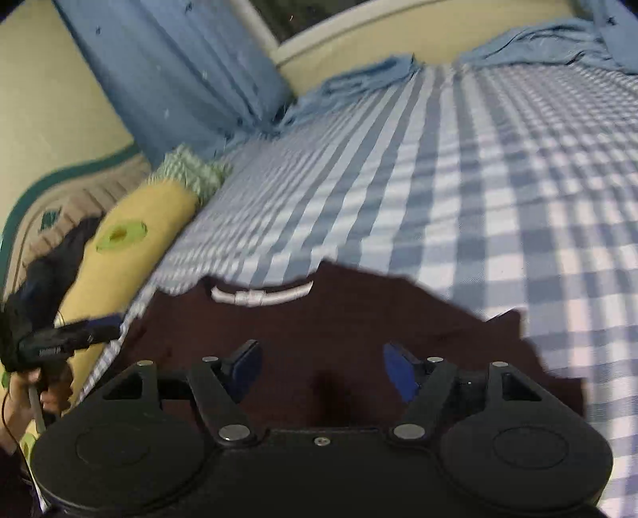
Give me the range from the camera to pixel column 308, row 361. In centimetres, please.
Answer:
About 24 centimeters.
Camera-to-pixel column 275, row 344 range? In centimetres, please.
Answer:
About 27 centimeters.
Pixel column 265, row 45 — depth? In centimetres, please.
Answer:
About 93 centimeters.
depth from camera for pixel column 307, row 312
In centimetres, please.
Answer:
About 27 centimeters.
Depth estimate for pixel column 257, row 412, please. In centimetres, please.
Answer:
About 22 centimeters.
